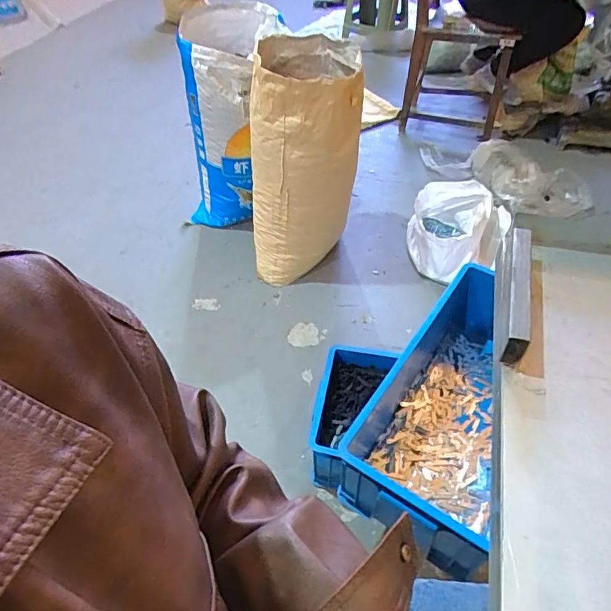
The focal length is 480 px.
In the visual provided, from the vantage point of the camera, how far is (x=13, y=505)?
6.12 inches

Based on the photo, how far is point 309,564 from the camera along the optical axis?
30.6 centimetres

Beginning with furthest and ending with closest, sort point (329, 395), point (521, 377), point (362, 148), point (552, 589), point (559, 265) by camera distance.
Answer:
point (362, 148) → point (329, 395) → point (559, 265) → point (521, 377) → point (552, 589)

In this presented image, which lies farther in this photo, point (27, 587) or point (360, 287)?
point (360, 287)

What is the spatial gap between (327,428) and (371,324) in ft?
1.676

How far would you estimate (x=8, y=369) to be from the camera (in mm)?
177

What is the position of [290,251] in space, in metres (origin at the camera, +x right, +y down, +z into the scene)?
(-0.051, -0.184, 1.630)

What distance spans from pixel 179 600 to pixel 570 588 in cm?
28.2

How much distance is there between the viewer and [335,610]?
0.941 ft

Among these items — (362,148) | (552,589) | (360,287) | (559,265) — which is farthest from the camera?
(362,148)

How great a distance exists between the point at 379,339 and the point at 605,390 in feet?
3.491

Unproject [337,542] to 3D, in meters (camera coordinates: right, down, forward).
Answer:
(0.023, 0.167, 0.338)

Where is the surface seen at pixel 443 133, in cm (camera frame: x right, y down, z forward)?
(74.0, -92.5, 256.9)

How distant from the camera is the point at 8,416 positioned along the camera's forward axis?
169 mm

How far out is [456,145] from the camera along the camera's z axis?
2540mm

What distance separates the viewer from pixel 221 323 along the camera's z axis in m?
1.676

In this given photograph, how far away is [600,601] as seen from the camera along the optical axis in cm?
33.3

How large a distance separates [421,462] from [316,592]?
2.553 ft

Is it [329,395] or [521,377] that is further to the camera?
[329,395]

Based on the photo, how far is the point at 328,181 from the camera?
1.422m

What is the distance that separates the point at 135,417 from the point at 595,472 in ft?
1.212

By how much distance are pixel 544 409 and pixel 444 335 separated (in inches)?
30.48

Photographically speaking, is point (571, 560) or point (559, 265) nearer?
point (571, 560)
